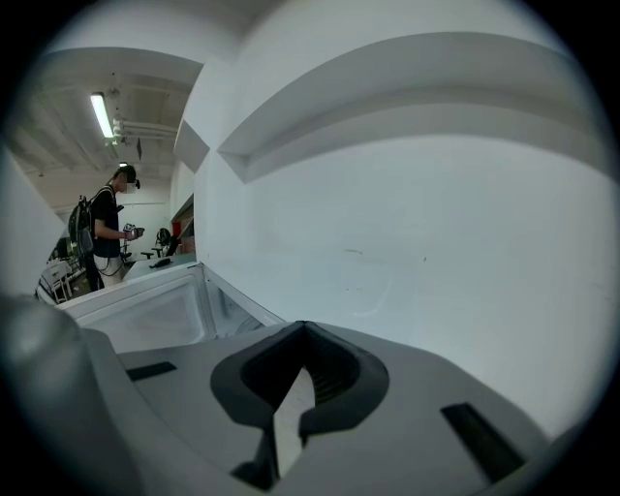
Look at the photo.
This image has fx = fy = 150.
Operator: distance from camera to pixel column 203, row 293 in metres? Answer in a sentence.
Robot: The picture puts pixel column 203, row 293 at a depth of 0.329 metres.
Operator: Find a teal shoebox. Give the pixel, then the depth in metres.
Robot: There isn't a teal shoebox in this view.
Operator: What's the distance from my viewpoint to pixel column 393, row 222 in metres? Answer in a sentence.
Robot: Pixel column 393, row 222 sits 0.312 metres from the camera.
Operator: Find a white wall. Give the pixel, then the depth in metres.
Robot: column 407, row 243, 0.298 metres
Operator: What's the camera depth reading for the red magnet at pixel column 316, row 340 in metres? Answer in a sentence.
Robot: The camera can't see the red magnet from here.
